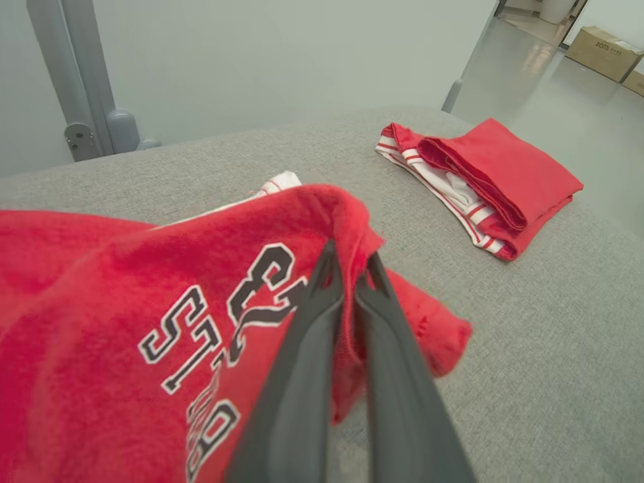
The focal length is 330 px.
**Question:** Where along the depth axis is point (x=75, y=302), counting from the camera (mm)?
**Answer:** 154

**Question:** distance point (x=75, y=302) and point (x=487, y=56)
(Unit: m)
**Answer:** 3.092

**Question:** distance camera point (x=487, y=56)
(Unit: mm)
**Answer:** 2453

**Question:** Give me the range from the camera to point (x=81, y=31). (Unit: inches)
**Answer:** 16.0

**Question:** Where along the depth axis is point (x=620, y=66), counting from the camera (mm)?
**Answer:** 2634

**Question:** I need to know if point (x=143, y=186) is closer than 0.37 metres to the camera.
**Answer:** yes

